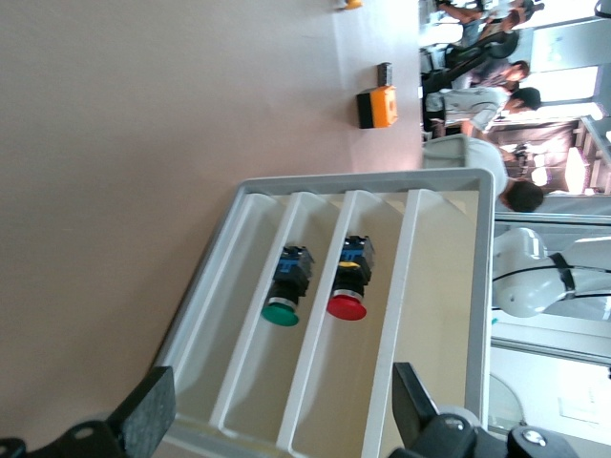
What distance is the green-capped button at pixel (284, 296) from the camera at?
That's 36.0 centimetres.
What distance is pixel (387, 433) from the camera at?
That's 27.4 centimetres.
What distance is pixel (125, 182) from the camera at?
That's 32.4 centimetres.
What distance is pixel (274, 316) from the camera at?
That's 35.7 centimetres.
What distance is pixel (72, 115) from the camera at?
That's 28.1 centimetres.
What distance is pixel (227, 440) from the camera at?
That's 30.2 centimetres.
